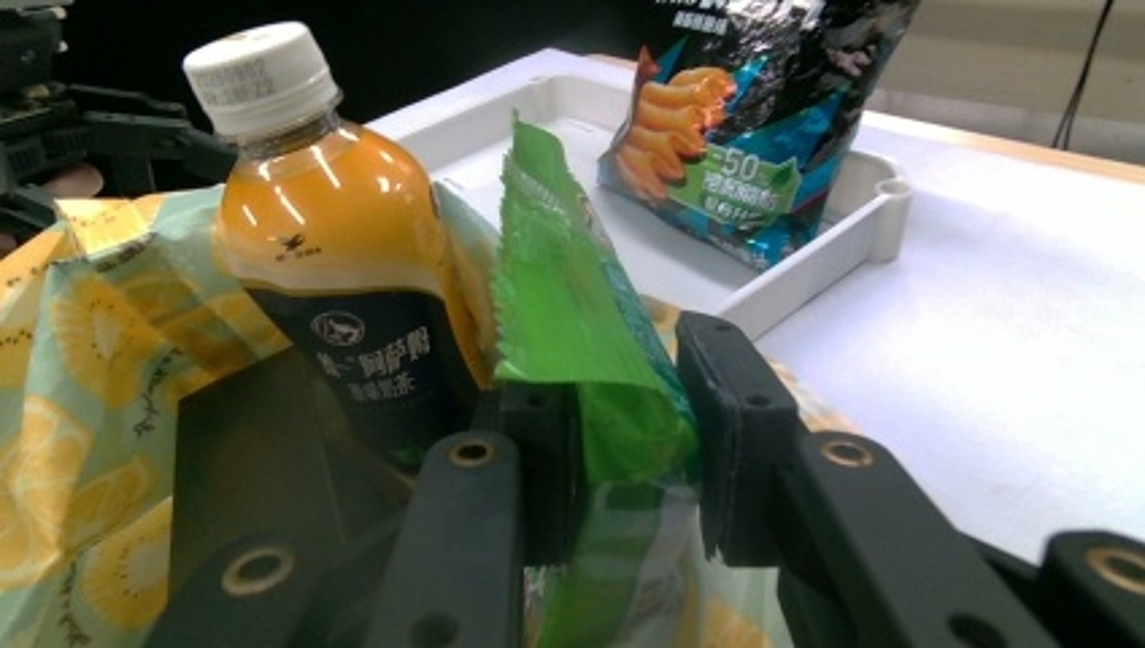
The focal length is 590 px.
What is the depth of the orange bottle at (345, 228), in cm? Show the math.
Real size ≈ 5.6 cm
Opposite edges: (256, 298), (422, 168)
Size in pixels = sqrt((422 - 256)^2 + (298 - 168)^2) = 211 px
Distance from the camera = focal length * real size / size in pixels = 590 * 5.6 / 211 = 15.7 cm
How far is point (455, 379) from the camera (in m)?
0.188
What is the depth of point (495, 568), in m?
0.053
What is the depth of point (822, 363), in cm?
24.6
